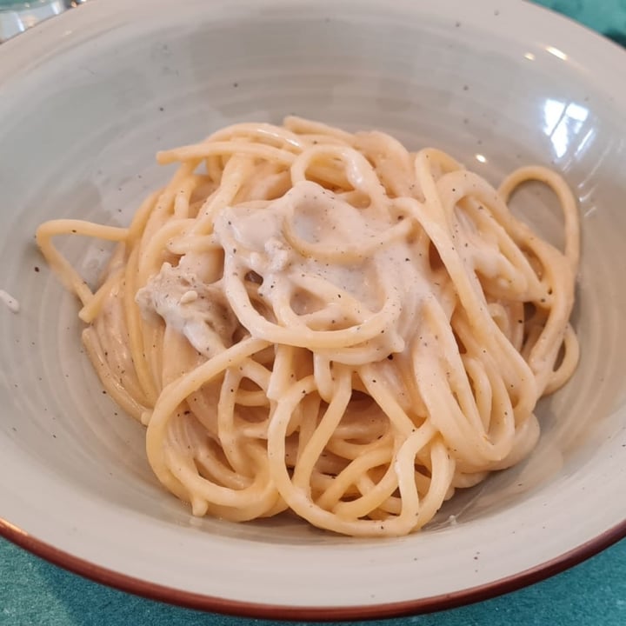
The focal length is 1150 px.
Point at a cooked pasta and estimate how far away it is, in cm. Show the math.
Pixel: (328, 326)
Endpoints: (80, 313), (576, 339)
Span in the image = sqrt((576 - 80)^2 + (339 - 313)^2) = 497 px
Actual span ≈ 13.0 cm
Depth = focal length * actual span / span in the image = 1150 * 13.0 / 497 = 30.1 cm
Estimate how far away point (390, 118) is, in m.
0.380
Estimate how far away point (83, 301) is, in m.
0.327
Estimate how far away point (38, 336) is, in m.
0.310
